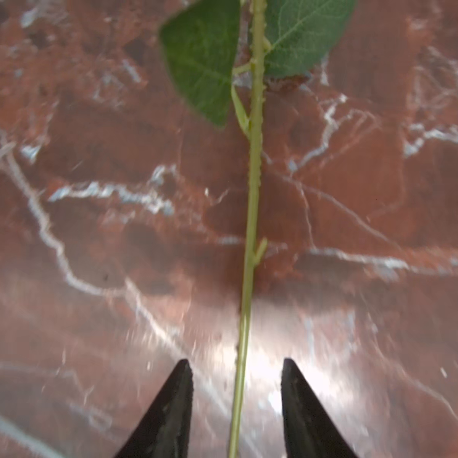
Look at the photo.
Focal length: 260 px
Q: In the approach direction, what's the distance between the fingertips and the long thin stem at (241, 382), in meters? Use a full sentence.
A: Measured along the approach axis, the fingertips are short of the long thin stem at (241, 382) by 0.019 meters.
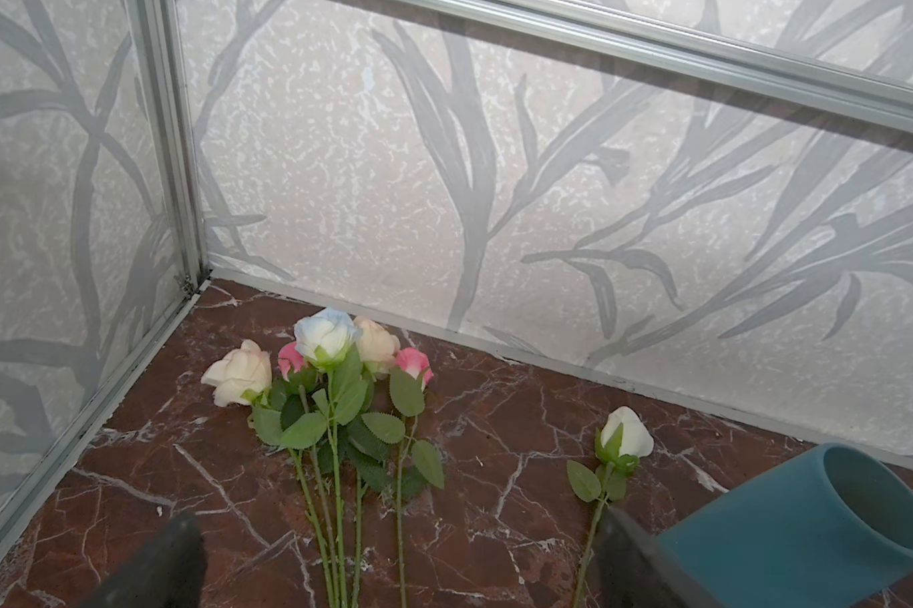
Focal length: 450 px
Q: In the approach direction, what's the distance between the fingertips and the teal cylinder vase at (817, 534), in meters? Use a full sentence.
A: Measured along the approach axis, the fingertips are short of the teal cylinder vase at (817, 534) by 0.131 meters.
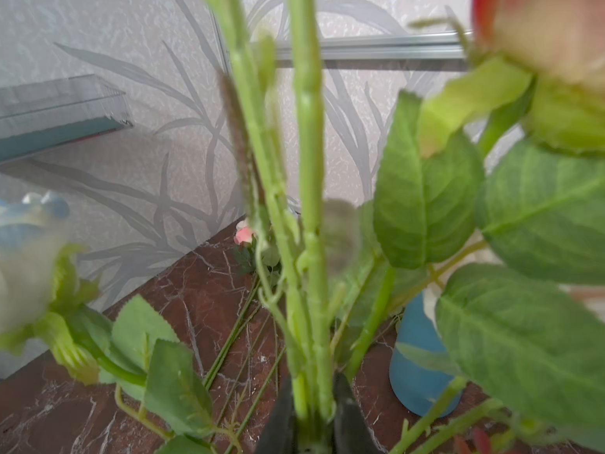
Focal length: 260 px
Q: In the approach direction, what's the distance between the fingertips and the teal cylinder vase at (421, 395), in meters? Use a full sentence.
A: Measured along the approach axis, the fingertips are short of the teal cylinder vase at (421, 395) by 0.156 meters.
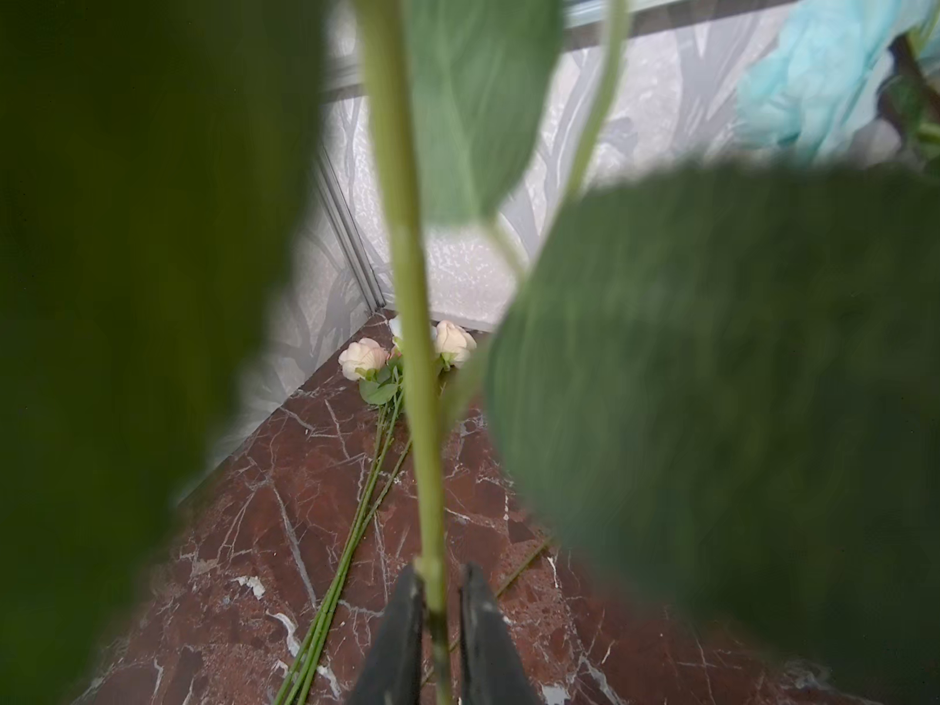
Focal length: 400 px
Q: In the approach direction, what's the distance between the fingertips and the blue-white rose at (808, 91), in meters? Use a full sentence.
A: Measured along the approach axis, the fingertips are short of the blue-white rose at (808, 91) by 0.090 meters.
